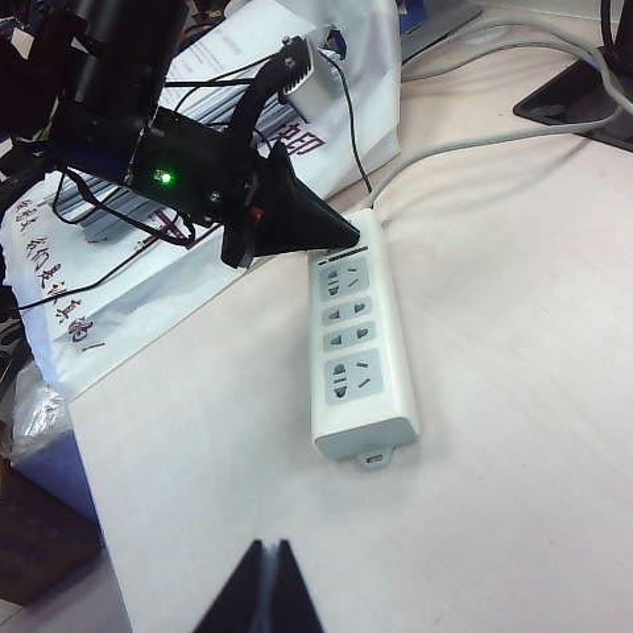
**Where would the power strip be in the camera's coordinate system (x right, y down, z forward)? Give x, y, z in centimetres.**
(2.1, 4.6, 33.7)

